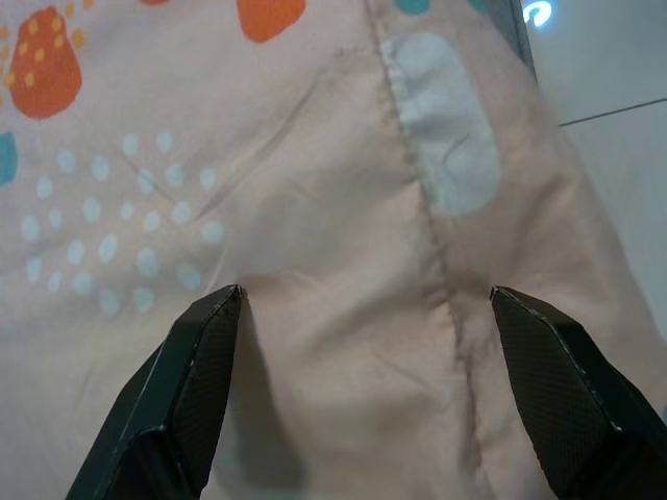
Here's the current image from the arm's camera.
Figure out whether the point at column 60, row 68 or the point at column 349, row 465 is nearer the camera. The point at column 349, row 465.
Tell me the distance from the viewpoint to the point at column 463, row 269. A rough figure will do. Say it as you would aloud. Eleven centimetres.
Camera-to-point at column 393, row 192 range? A rough figure will do. Say it as you would aloud. Eleven centimetres.
the depth at the point at column 223, row 376? A rough figure will do. Say it as you would aloud. Nine centimetres.
Is the point at column 324, row 343 nearer than 7 centimetres to the camera or not? (Y/N) N.
